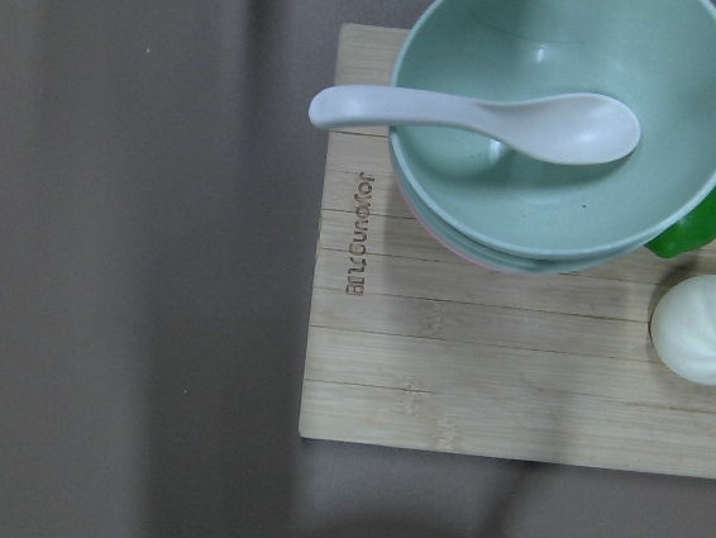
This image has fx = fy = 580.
Give the pixel coordinates of a green bowl.

(554, 204)

What is the depth value of the wooden board at (501, 352)?

33.2 centimetres

What's the distance from my viewpoint to the point at (664, 287)?

33.0 centimetres

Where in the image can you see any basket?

basket not visible

What's the distance between the point at (650, 234) and the point at (702, 280)?

12.7 centimetres

